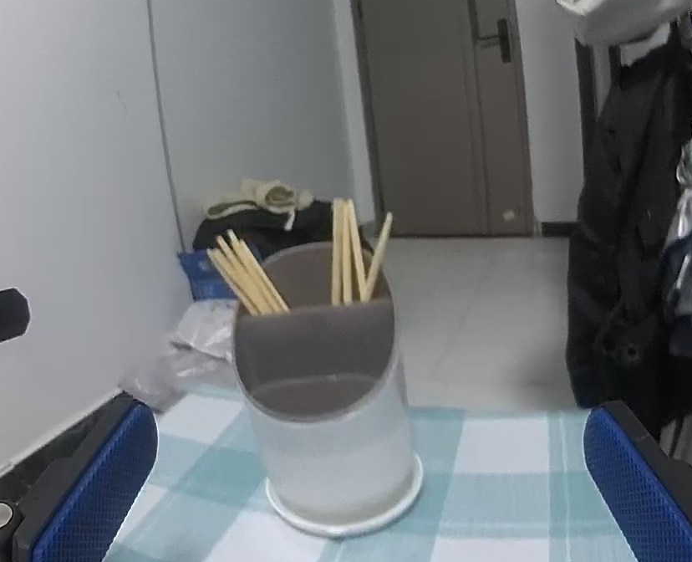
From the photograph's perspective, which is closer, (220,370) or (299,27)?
(220,370)

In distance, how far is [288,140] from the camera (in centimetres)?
209.7

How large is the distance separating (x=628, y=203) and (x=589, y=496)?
29.6 cm

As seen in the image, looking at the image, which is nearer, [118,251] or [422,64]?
[118,251]

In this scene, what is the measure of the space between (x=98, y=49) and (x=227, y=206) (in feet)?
2.08

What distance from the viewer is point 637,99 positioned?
0.44 m

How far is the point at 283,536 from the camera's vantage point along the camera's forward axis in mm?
328

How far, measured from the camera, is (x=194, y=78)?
1529mm

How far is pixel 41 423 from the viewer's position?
3.442 ft

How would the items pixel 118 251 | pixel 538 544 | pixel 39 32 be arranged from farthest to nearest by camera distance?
pixel 118 251, pixel 39 32, pixel 538 544

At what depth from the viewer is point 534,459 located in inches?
14.43

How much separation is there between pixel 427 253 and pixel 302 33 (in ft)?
3.91

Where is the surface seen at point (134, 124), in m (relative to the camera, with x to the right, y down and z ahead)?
(-0.593, -0.428, 1.309)

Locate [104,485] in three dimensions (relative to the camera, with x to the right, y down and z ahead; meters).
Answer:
(-0.046, 0.039, 0.084)

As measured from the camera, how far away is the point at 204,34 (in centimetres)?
154.9

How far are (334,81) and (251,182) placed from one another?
1.05 m

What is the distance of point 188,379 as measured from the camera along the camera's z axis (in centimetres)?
121.6
